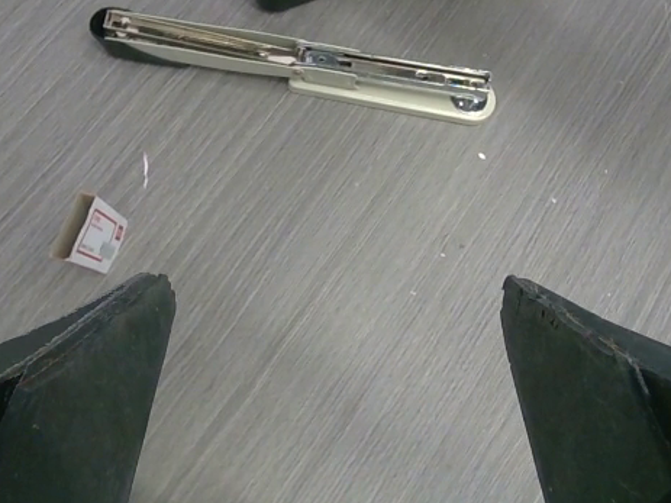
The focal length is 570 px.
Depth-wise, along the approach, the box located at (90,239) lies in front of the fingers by 120mm.
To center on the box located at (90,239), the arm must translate left.
